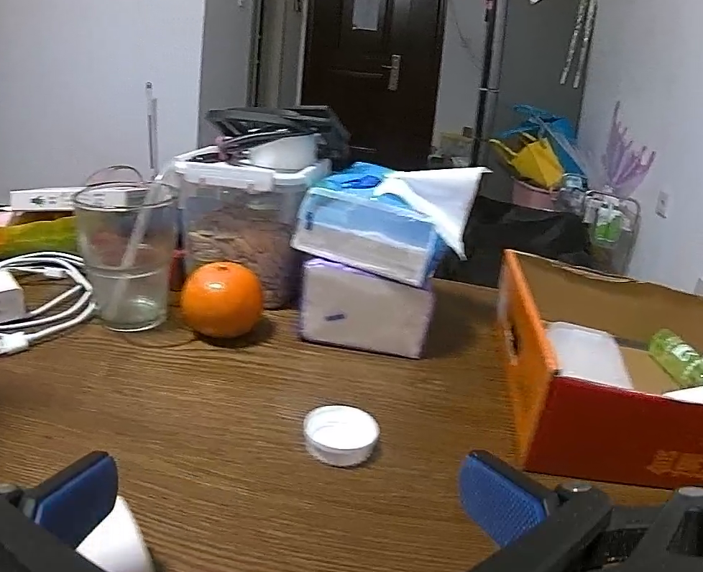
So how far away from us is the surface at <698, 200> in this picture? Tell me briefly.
Roughly 1.43 m from the viewpoint.
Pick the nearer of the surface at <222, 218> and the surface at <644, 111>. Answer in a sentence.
The surface at <222, 218> is nearer.
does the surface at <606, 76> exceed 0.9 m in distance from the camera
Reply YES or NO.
YES.
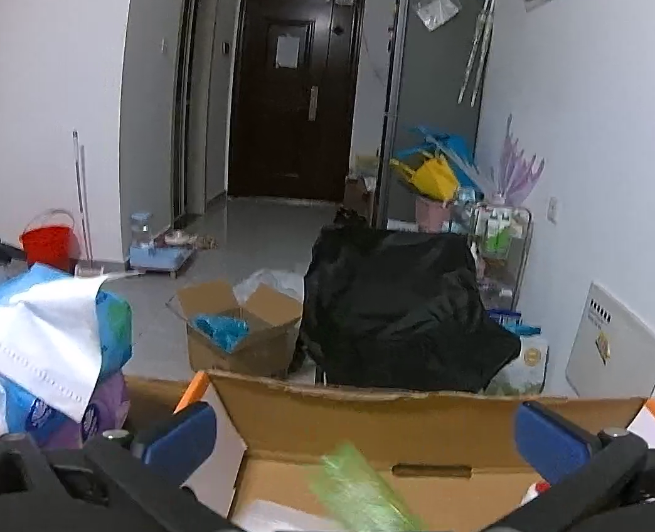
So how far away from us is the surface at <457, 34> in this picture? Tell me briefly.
Roughly 2.43 m from the viewpoint.
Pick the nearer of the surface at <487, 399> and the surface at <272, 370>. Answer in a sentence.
The surface at <487, 399> is nearer.
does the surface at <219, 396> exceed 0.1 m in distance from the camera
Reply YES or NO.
YES.
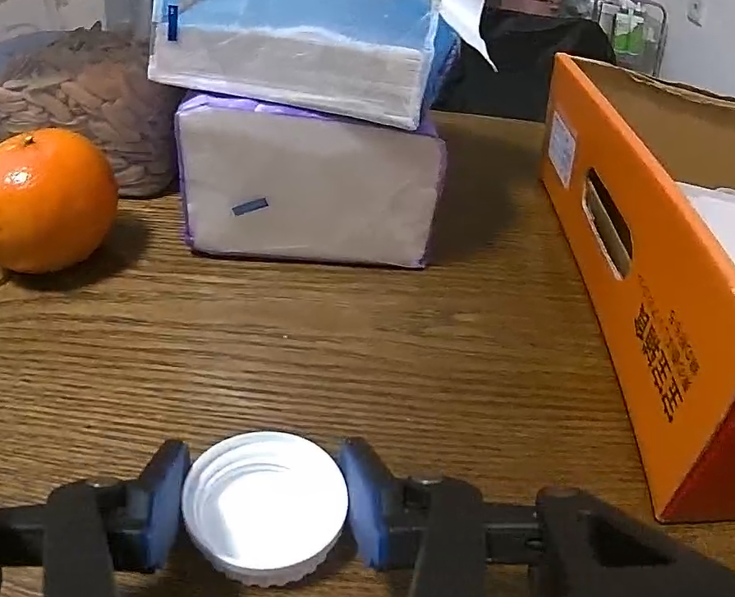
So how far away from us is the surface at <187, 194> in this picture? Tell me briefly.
Roughly 0.23 m from the viewpoint.
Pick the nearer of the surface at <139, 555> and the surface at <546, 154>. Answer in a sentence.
The surface at <139, 555> is nearer.
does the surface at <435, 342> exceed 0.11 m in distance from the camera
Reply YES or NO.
YES.
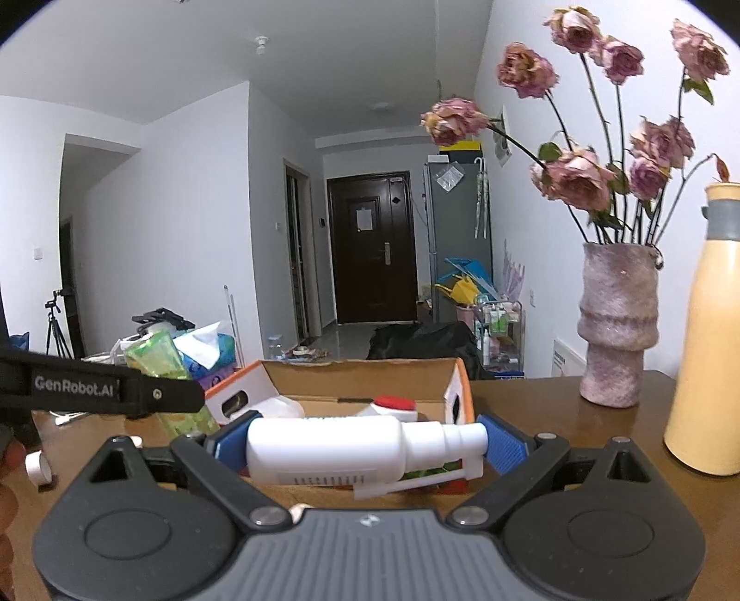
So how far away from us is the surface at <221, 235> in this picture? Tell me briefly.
Roughly 2.64 m from the viewpoint.
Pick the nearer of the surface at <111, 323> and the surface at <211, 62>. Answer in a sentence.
The surface at <211, 62> is nearer.
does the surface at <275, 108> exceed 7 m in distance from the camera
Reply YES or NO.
NO.
